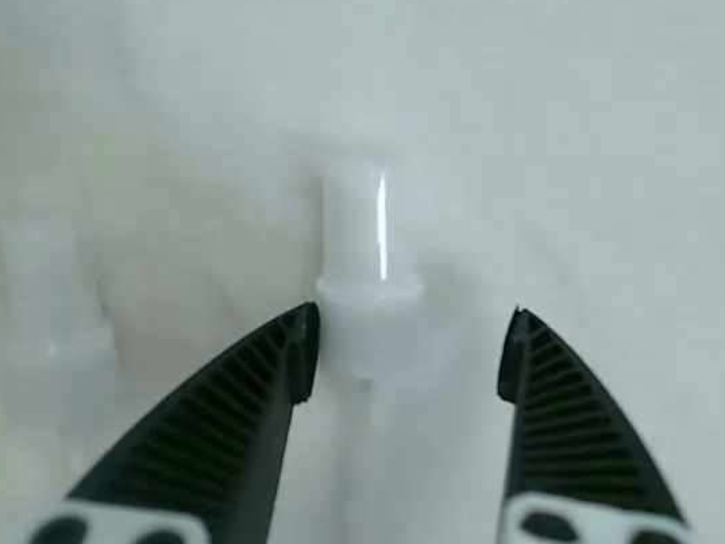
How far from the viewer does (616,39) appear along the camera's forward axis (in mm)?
135

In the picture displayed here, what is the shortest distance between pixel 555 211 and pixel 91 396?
0.417 feet

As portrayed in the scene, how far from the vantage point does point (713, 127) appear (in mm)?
139

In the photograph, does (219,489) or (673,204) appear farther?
(673,204)

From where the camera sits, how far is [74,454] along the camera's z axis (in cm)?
16.8

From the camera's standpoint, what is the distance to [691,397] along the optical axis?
158mm

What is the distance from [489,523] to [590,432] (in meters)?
0.086

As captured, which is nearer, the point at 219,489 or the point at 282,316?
the point at 219,489

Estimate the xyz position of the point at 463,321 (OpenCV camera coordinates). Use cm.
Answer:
(2.6, 1.3, 15.4)

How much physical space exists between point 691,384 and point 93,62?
6.53 inches

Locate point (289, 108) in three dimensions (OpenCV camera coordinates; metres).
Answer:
(-0.017, -0.038, 0.140)

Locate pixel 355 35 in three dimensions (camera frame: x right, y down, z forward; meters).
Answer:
(-0.002, -0.053, 0.136)

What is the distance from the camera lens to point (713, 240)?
14.7cm

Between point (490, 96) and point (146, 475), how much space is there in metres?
0.105

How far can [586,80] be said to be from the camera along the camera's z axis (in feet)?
0.450

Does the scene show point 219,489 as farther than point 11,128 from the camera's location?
No

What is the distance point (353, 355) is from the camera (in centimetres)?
14.8

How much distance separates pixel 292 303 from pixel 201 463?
0.066m

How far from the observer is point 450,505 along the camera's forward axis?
0.168 m

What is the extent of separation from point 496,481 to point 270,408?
0.281 feet

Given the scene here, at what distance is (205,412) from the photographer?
101mm
